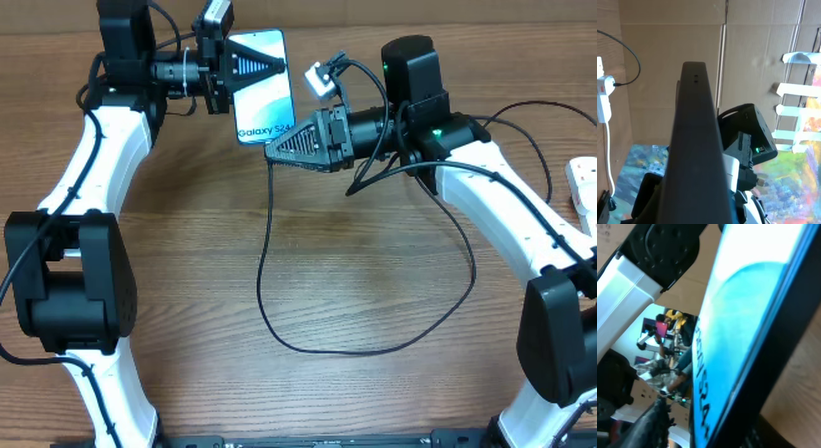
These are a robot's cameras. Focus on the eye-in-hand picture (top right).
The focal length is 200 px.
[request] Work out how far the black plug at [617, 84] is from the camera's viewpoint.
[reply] roughly 57.0 centimeters
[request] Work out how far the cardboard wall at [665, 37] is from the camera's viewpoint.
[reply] roughly 84.1 centimeters
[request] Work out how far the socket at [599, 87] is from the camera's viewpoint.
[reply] roughly 53.1 centimeters
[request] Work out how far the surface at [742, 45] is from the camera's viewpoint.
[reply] roughly 89.8 centimeters
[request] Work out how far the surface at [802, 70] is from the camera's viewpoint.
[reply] roughly 97.7 centimeters
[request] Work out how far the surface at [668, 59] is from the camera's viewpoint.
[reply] roughly 87.7 centimeters
